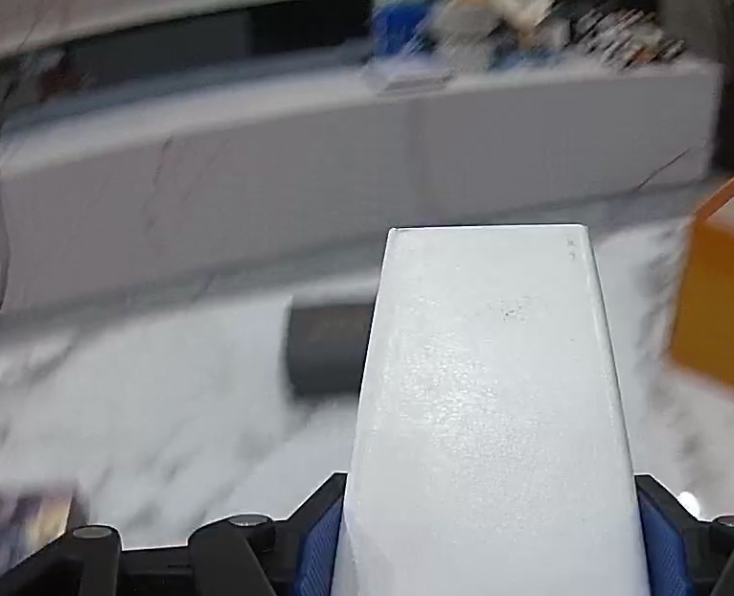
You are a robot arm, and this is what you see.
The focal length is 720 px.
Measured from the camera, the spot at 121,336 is 21.4 in away.
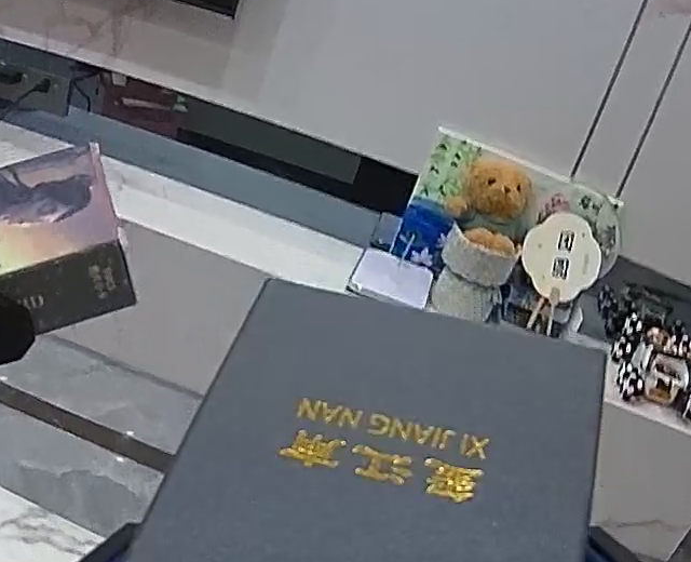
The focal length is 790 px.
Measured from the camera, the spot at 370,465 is 4.7 in away.
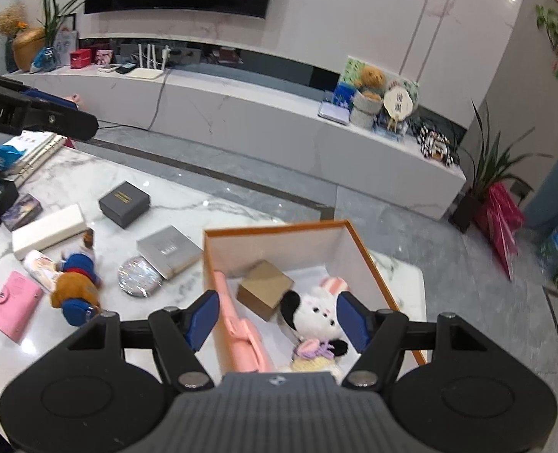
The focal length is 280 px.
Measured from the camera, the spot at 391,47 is 44.2 in away.
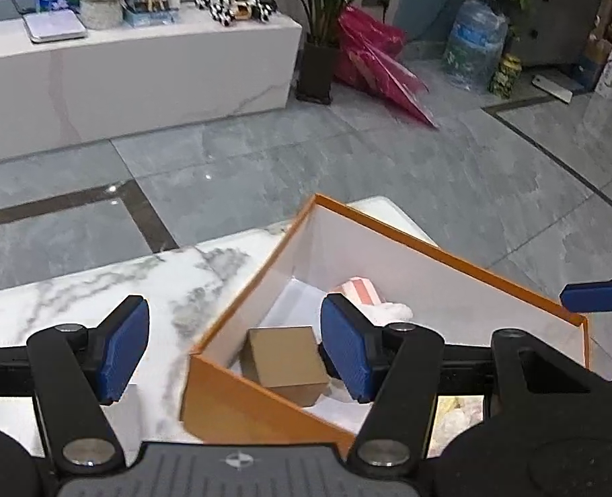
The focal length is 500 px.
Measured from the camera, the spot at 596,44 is 110.0 in away.
